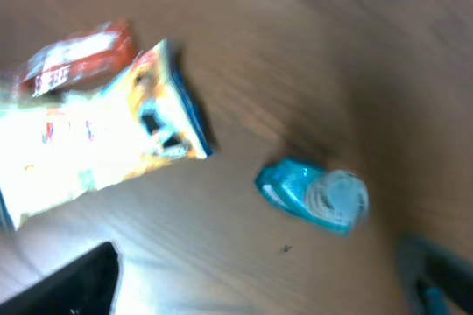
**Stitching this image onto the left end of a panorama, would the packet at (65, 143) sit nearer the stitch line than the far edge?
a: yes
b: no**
b

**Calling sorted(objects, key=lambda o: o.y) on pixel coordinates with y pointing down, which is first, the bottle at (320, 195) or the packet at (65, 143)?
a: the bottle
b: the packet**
b

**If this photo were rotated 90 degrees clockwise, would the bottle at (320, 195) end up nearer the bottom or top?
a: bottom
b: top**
a

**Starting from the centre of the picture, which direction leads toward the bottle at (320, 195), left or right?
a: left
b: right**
b

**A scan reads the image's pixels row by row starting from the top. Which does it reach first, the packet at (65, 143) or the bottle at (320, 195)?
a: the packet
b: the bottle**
a

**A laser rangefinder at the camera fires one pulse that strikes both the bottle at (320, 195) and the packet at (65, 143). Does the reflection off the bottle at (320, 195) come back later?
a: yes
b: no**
b

